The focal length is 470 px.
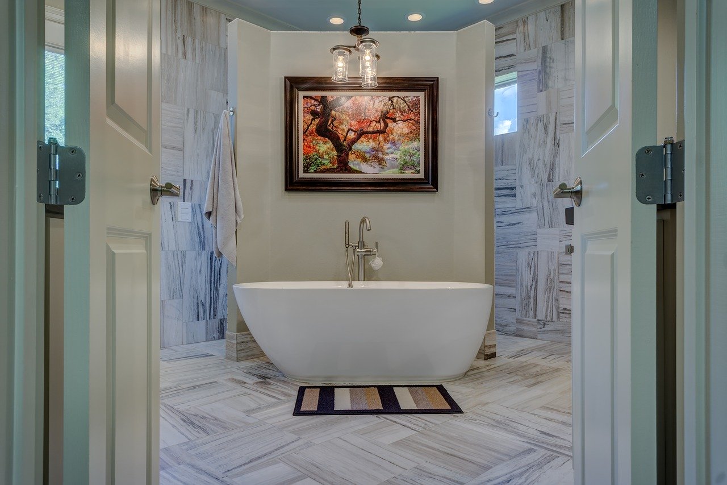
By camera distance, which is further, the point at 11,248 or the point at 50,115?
the point at 50,115

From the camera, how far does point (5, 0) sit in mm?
591

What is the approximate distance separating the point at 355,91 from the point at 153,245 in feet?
8.02

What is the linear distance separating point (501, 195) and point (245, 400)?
8.88ft

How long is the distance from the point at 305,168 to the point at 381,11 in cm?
166

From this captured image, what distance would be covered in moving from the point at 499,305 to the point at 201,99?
2.95 m

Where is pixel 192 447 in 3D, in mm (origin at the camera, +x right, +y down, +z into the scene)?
(-633, 759, 1746)

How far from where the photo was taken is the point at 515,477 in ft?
4.94

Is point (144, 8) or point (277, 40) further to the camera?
point (277, 40)

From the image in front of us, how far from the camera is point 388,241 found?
3.27 m

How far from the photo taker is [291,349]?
2473mm

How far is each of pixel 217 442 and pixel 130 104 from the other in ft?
4.45

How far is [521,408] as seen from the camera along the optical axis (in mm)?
2170

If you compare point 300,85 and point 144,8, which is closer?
point 144,8

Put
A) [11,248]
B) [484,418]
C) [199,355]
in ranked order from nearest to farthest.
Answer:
[11,248] → [484,418] → [199,355]

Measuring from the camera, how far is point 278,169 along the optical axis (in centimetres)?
327

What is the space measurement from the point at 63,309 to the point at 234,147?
8.45ft

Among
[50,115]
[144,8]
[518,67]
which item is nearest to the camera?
[50,115]

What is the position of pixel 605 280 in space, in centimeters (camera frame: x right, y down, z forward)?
(45, 7, 88)

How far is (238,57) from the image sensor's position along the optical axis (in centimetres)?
313

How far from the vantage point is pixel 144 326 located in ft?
3.31

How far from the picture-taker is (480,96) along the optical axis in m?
3.15

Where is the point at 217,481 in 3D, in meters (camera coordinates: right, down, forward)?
(-0.46, 0.75, 1.48)
